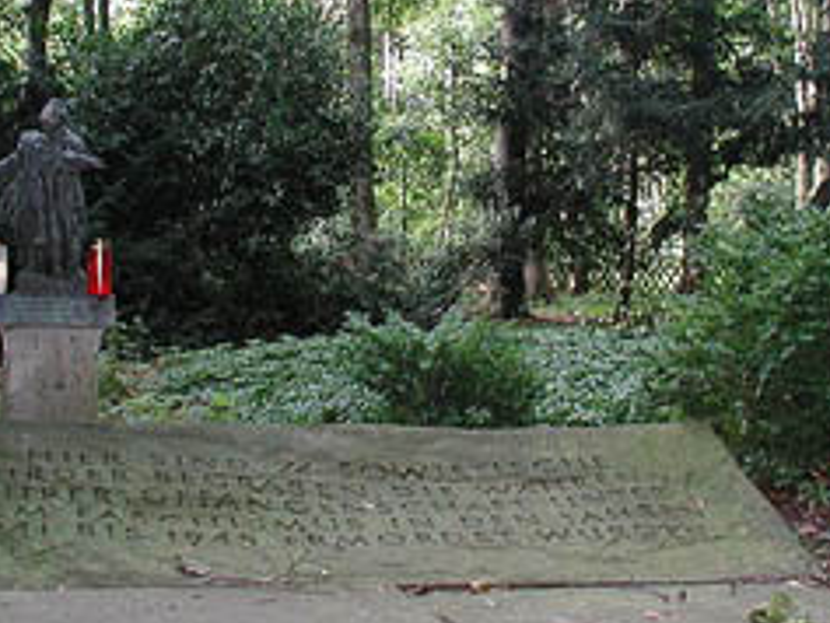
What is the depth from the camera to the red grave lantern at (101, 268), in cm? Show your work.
Opposite edges: (99, 238), (99, 298)
Actual size across the view ≈ 32.0 cm
Size in the image = 298 - 238 = 60 px
Focal length ≈ 1420 px
Distance from the camera = focal length · actual size / size in the image = 1420 · 32.0 / 60 = 757.3 cm
